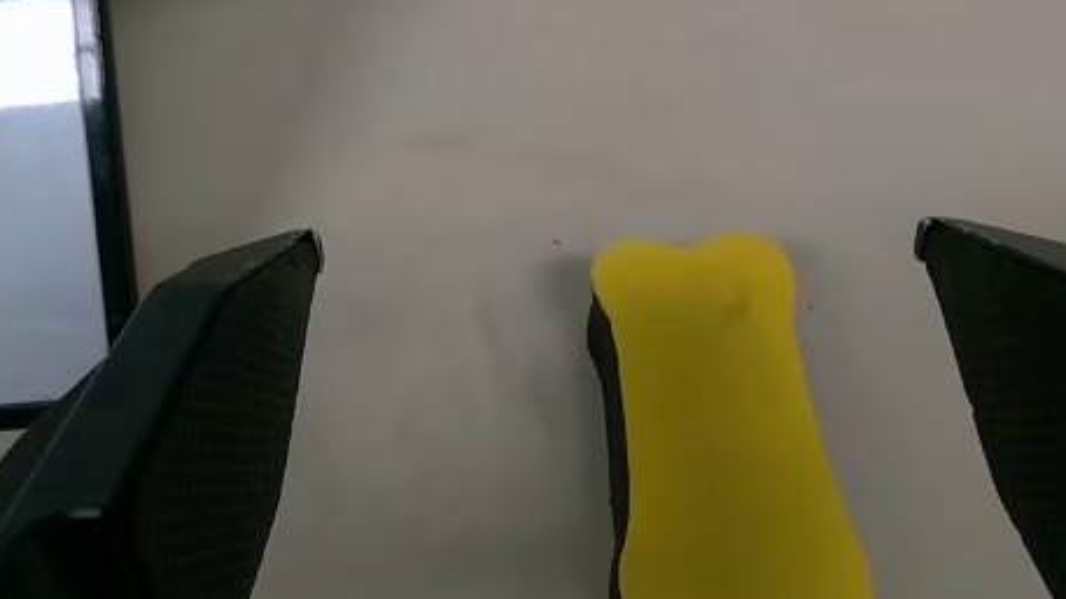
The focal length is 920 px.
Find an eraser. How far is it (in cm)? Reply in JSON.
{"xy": [724, 439], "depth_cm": 16.5}
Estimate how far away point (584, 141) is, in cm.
21.5
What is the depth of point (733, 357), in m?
0.172
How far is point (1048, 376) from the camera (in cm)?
7.8
